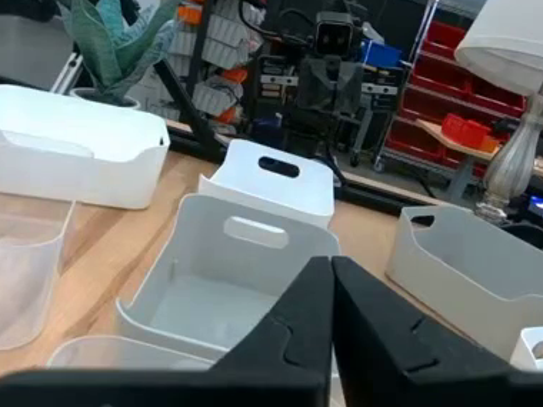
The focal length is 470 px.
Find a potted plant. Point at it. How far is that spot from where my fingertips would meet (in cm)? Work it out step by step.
Where the fingertips would meet: at (329, 274), depth ≈ 10.9 cm
Potted plant: at (120, 49), depth ≈ 58.3 cm
Forward = object depth - fingertip depth = 58.3 - 10.9 = 47.4 cm
Right of the fingertips ≈ -21.8 cm
Down from the fingertips ≈ -20.3 cm
Distance = sqrt(forward^2 + right^2 + down^2) = sqrt(47.4^2 + (-21.8)^2 + (-20.3)^2) = 56.0 cm
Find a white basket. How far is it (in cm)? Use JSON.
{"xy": [63, 147], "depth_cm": 46.5}
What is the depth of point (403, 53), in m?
3.854
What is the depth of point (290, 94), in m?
0.594
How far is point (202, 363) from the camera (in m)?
0.219
